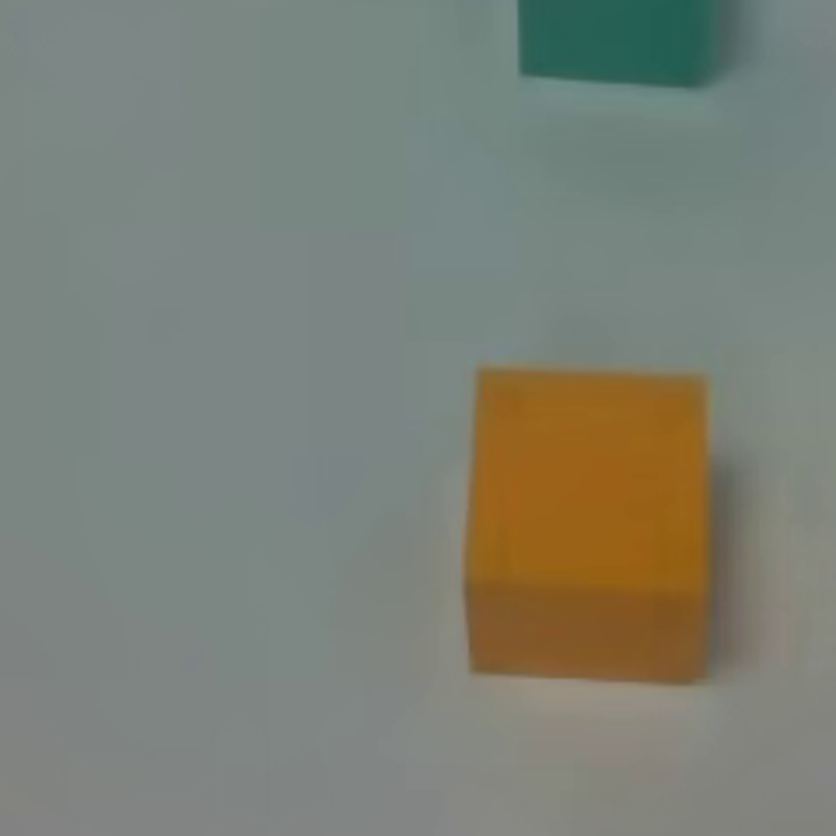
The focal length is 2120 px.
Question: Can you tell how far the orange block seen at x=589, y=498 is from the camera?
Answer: 14 in

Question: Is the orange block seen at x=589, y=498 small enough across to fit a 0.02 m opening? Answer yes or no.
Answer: No

